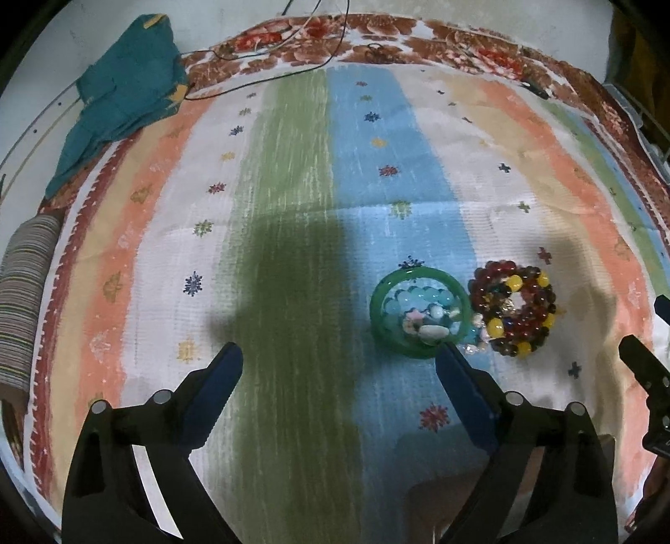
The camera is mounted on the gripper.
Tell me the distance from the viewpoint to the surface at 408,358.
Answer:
16.9 centimetres.
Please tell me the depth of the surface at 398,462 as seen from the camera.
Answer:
13.6 centimetres.
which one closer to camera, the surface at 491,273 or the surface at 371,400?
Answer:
The surface at 371,400.
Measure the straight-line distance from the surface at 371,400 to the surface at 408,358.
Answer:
3.9 centimetres.
